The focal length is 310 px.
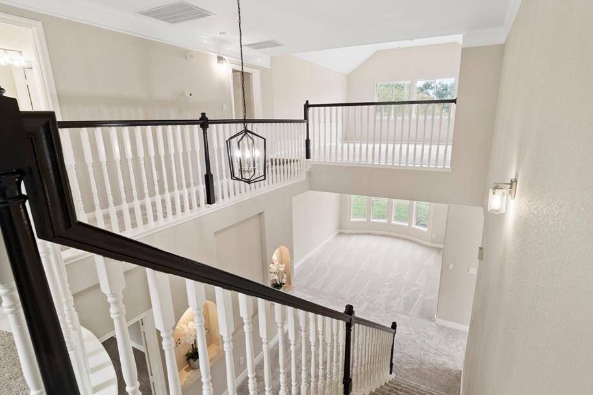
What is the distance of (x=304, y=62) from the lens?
7.91m

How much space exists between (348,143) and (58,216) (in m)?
5.15

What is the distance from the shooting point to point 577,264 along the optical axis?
0.97 metres

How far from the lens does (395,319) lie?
21.3 ft

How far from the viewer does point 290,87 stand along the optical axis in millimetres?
7466

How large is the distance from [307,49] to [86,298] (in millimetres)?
5101

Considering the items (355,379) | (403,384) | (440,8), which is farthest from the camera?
(403,384)

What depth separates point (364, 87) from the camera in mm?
10040

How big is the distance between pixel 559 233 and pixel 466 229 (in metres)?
5.27

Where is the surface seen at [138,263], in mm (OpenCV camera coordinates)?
(-387, 162, 779)

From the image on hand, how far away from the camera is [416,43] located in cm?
874

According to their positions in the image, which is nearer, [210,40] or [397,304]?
[210,40]

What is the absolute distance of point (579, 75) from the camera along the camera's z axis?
3.56 feet

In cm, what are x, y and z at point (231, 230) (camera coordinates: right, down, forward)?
(-91, 48, 445)

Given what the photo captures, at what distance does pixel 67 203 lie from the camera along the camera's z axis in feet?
2.01

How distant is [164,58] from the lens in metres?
4.50

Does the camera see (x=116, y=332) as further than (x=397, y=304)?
No

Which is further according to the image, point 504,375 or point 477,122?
point 477,122

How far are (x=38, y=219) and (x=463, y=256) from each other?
6.66m

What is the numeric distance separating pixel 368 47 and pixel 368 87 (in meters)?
1.26

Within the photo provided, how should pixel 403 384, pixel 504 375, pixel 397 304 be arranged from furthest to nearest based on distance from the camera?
pixel 397 304 > pixel 403 384 > pixel 504 375

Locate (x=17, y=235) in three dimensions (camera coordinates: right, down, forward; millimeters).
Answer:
(-477, 66, 555)

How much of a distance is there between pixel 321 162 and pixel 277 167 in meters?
1.09
